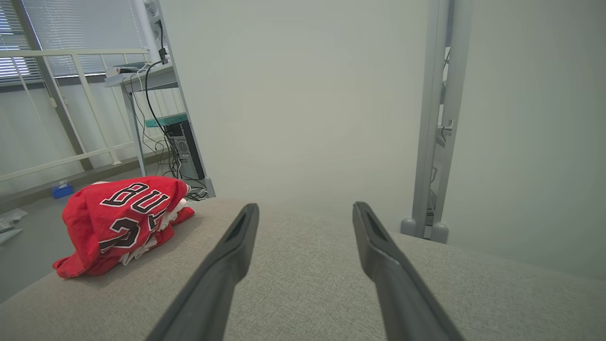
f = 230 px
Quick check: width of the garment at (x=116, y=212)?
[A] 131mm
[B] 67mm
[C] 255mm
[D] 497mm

[A] 131mm

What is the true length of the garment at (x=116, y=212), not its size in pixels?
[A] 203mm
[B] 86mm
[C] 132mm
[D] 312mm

[A] 203mm

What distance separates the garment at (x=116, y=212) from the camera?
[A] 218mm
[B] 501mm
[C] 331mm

[C] 331mm

